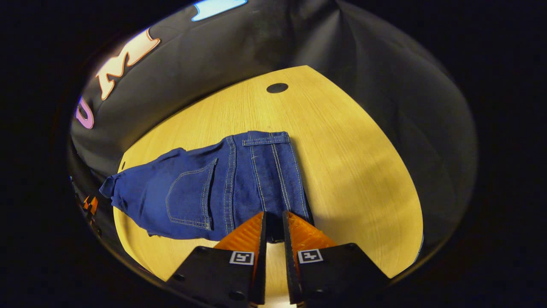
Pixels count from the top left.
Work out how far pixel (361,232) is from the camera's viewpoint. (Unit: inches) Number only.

4.3

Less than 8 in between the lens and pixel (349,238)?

yes

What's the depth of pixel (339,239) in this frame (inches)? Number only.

4.4

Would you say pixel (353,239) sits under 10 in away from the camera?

yes

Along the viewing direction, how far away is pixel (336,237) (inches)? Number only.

4.5

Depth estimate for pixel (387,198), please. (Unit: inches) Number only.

4.7

